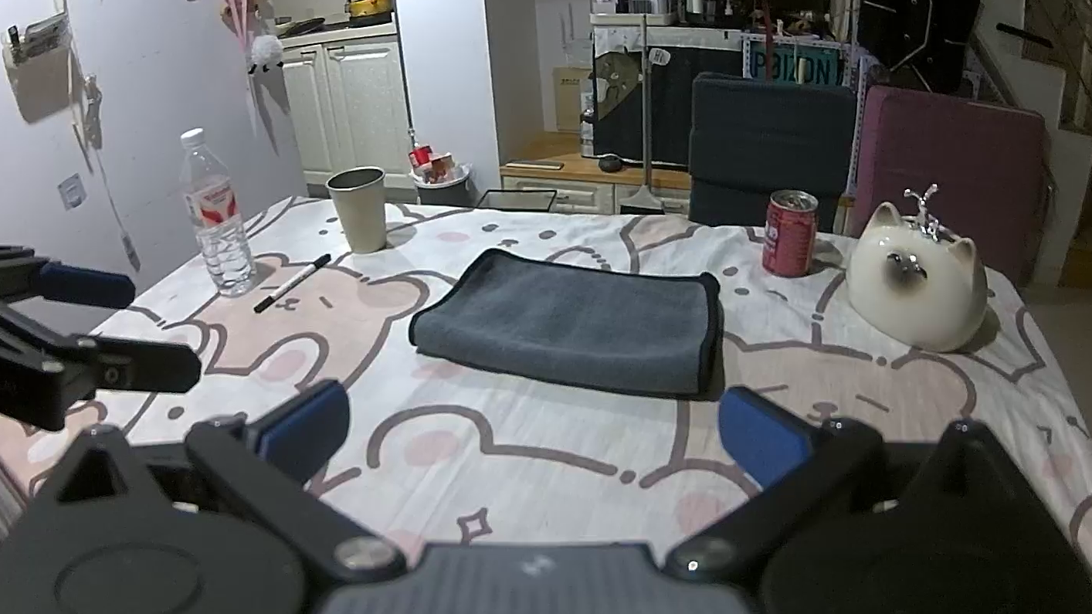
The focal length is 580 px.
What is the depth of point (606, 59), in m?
2.21
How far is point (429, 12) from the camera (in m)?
2.24
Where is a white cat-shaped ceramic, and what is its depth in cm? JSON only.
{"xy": [914, 280], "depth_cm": 48.6}
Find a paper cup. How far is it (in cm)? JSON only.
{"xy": [357, 190], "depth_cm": 72.3}
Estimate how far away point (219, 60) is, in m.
1.11
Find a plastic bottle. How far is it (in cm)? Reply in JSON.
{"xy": [211, 201], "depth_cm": 62.8}
